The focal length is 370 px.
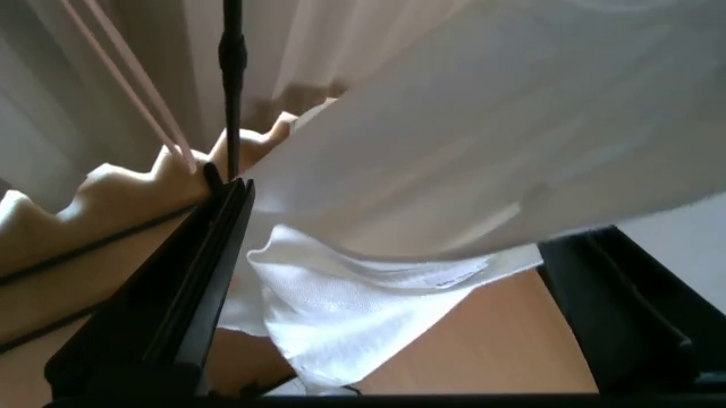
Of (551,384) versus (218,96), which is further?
(551,384)

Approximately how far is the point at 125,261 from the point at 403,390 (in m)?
0.920

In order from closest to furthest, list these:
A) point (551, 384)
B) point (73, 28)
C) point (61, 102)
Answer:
point (73, 28) → point (61, 102) → point (551, 384)

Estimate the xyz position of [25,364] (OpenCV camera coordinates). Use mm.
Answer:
(-817, 403, 915)

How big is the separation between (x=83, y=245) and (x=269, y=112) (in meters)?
0.648

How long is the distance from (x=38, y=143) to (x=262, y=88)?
1.737 feet

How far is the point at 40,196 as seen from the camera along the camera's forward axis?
89.7cm

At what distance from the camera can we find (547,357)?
140.3 centimetres

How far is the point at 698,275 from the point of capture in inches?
40.26

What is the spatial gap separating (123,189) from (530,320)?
149.3 cm

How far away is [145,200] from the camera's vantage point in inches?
44.32

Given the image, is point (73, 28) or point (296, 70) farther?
point (296, 70)

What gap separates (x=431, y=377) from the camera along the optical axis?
122.7 centimetres

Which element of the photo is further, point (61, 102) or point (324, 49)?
point (324, 49)

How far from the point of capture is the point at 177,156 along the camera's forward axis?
119.7cm

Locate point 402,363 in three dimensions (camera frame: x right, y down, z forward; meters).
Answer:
(0.144, 0.526, 1.207)

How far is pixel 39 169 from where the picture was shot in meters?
0.840

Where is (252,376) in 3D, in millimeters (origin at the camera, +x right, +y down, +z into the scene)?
(-299, 499, 1053)

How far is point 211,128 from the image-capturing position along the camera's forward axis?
3.639 feet

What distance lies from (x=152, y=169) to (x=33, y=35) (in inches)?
24.07

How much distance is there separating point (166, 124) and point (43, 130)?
296 mm

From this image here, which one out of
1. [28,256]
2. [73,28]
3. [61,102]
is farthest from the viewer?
[28,256]

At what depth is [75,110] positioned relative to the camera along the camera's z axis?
80.4 cm
